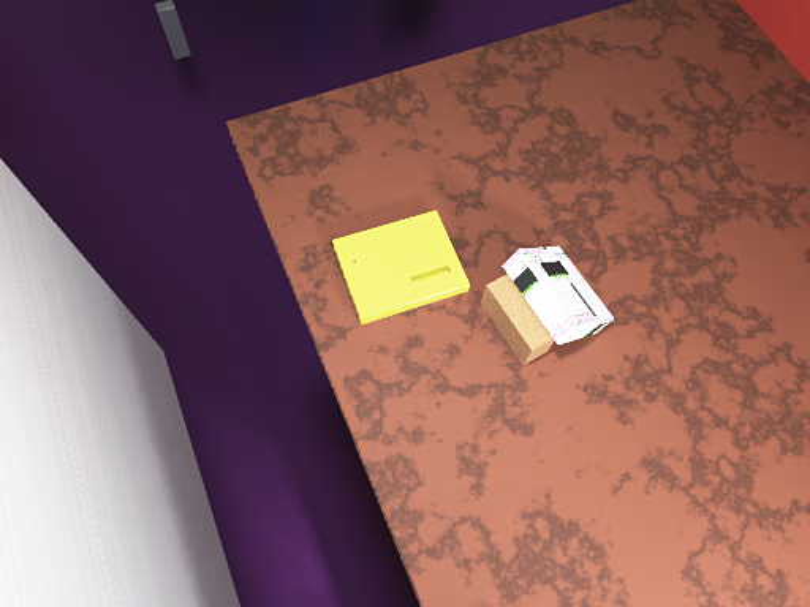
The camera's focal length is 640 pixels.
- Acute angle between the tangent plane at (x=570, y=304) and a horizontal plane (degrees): 35 degrees
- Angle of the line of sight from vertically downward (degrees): 25 degrees
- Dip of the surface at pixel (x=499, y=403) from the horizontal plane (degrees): 0 degrees
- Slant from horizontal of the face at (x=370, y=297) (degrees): 0 degrees
